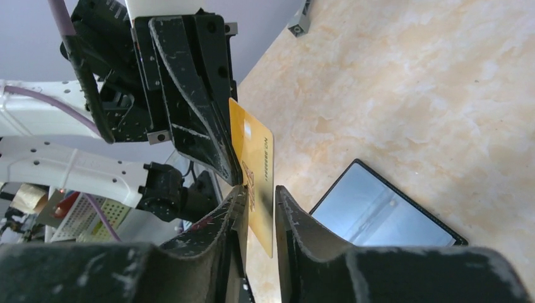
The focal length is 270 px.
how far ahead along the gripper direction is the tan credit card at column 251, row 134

0.9 in

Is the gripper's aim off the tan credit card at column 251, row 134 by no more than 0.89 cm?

no

